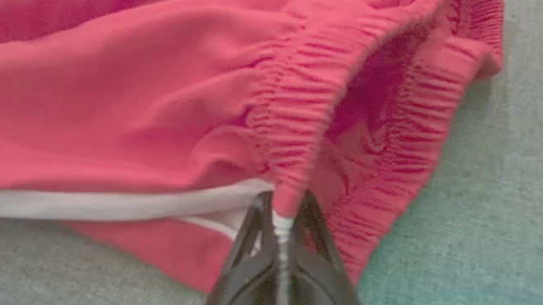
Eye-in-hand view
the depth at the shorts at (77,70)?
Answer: 13.0 cm
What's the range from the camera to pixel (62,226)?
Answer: 12.9 cm
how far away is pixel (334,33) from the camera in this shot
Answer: 10.5 cm
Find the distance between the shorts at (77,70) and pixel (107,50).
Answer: 1.2 cm
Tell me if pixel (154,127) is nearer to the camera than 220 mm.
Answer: yep
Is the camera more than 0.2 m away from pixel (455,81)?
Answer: nope
